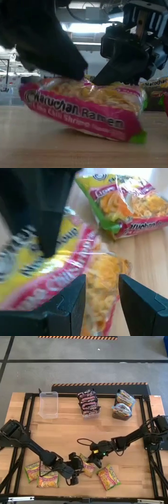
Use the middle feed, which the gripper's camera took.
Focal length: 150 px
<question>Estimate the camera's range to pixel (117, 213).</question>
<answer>About 7.4 inches.</answer>
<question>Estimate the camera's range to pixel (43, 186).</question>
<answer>About 4.3 inches.</answer>
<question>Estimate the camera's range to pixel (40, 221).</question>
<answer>About 4.4 inches.</answer>
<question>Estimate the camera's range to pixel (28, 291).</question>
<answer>About 3.9 inches.</answer>
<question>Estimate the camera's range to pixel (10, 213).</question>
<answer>About 4.9 inches.</answer>
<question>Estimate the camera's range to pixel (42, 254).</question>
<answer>About 4.6 inches.</answer>
